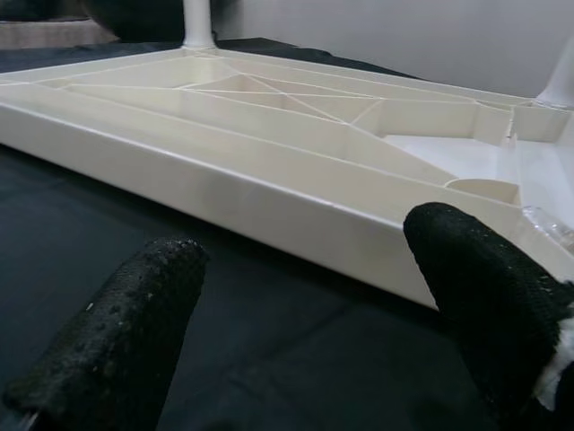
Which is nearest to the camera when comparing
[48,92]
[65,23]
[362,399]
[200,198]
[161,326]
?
[161,326]

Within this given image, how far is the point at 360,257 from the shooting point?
0.15 metres

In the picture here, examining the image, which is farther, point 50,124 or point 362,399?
point 50,124

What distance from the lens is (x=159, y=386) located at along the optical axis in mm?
72

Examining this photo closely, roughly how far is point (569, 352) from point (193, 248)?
3.10 inches

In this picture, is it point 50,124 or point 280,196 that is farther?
point 50,124

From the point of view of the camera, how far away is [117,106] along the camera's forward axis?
0.23 metres

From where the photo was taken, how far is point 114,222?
20.3 centimetres

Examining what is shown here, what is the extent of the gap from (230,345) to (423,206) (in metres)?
0.10

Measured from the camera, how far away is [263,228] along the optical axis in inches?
6.57

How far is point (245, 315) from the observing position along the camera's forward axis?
164 millimetres

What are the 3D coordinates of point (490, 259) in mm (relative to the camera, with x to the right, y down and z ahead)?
(40, 9, 71)

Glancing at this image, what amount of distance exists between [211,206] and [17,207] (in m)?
0.13

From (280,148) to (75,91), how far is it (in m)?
0.20

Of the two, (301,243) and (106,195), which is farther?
(106,195)

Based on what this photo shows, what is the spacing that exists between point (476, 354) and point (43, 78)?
0.34 metres

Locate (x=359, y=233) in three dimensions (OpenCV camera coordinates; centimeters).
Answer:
(2.8, 0.7, 14.3)

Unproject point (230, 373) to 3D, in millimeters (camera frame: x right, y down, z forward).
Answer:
(-23, 63, 142)

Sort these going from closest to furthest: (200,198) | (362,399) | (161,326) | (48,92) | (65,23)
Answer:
(161,326) < (362,399) < (200,198) < (48,92) < (65,23)

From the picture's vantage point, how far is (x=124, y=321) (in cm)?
6.2

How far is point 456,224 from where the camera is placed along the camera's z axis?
0.08 meters

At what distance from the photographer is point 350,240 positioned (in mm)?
146

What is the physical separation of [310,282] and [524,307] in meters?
0.12
